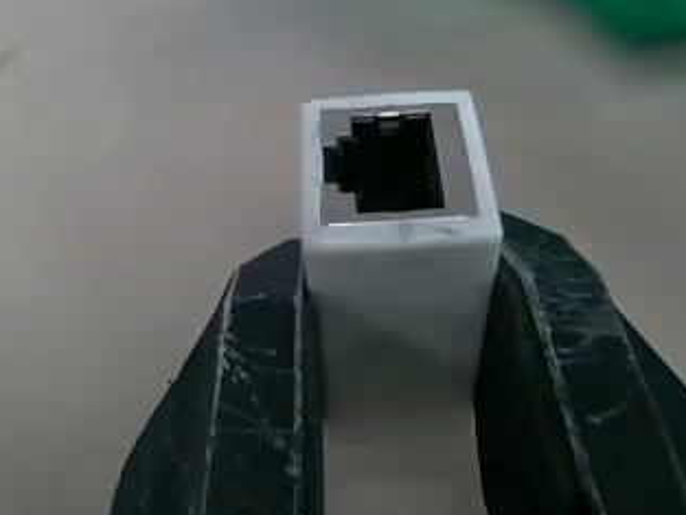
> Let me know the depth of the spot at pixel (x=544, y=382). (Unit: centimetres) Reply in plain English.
In this image, the depth of the spot at pixel (x=544, y=382) is roughly 6.8 cm.
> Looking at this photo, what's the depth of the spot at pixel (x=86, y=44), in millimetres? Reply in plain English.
Measured from the camera, the spot at pixel (x=86, y=44) is 193 mm away.
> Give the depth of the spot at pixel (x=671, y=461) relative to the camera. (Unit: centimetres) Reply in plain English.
The spot at pixel (x=671, y=461) is at a depth of 6.2 cm.
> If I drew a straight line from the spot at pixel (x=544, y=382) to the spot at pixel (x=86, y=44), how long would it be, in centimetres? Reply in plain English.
distance from the spot at pixel (x=544, y=382) to the spot at pixel (x=86, y=44) is roughly 15.7 cm
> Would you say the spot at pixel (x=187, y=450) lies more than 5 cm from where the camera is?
Yes
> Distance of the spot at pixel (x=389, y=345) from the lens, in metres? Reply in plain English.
The spot at pixel (x=389, y=345) sits 0.085 m from the camera.
